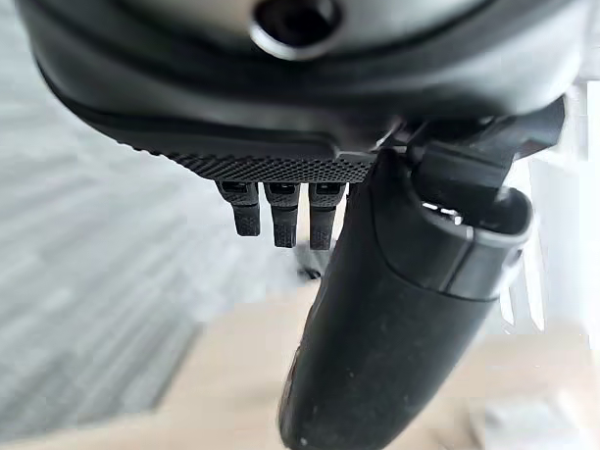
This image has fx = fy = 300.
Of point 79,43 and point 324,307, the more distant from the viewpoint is point 324,307.
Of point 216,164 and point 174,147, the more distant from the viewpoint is point 216,164.
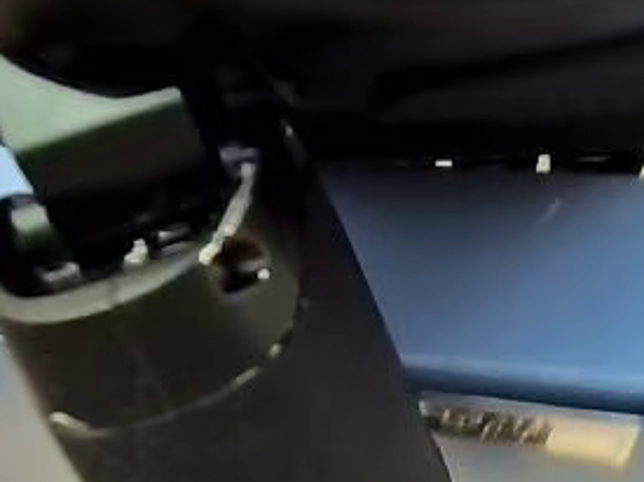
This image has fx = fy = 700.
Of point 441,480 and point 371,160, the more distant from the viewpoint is point 371,160.
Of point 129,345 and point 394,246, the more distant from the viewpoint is point 394,246.
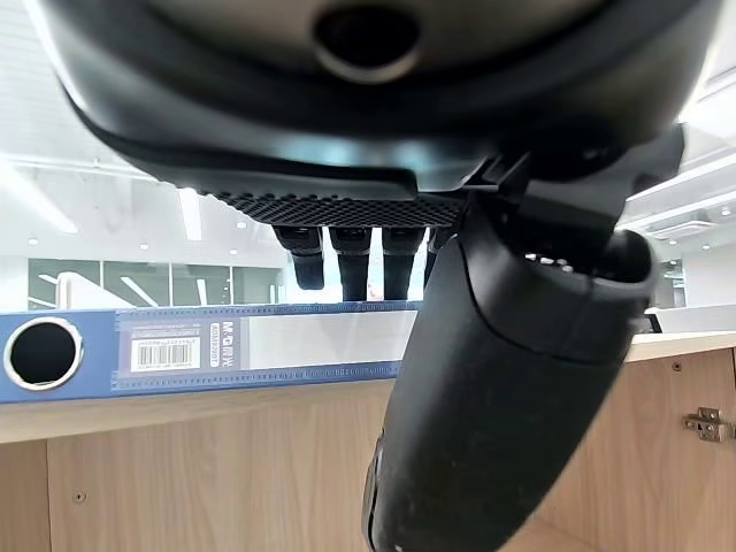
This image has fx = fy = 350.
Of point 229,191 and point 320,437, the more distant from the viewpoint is point 320,437.
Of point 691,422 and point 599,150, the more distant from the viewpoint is point 691,422.
